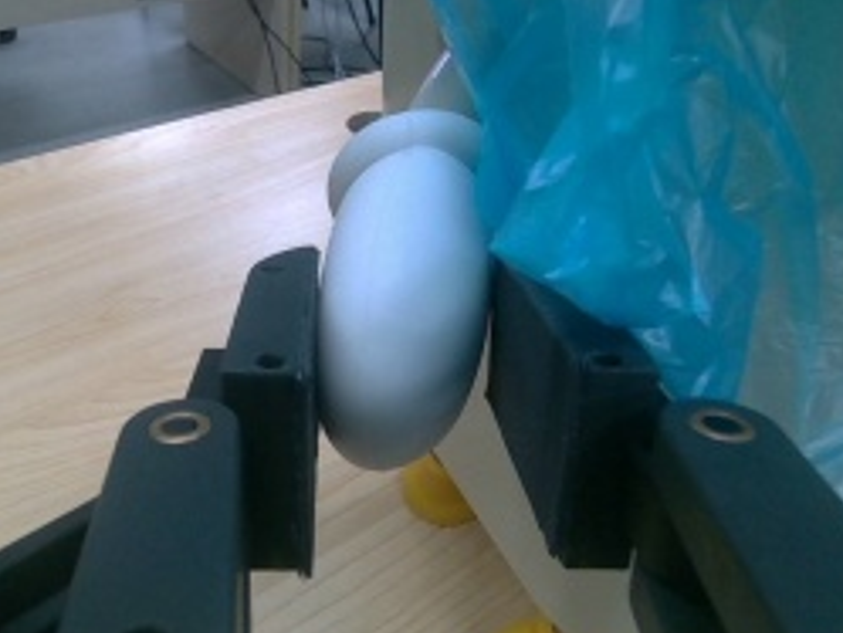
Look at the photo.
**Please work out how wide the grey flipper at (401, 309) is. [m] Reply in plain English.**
The span of the grey flipper at (401, 309) from edge to edge is 0.022 m.

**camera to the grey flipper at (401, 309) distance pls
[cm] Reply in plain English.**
Seen from the camera, the grey flipper at (401, 309) lies at a depth of 8.7 cm.

